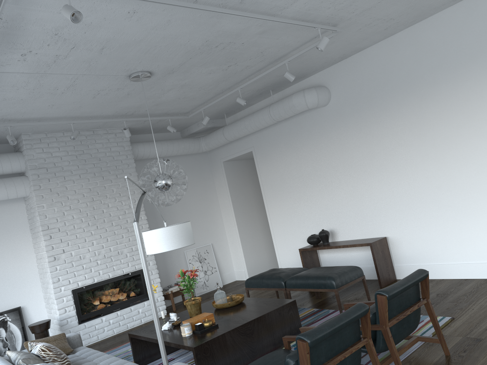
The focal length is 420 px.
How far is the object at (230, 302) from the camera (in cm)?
490.2
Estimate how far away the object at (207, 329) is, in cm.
408.9
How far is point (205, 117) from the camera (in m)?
6.80
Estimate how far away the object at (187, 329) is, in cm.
404.5
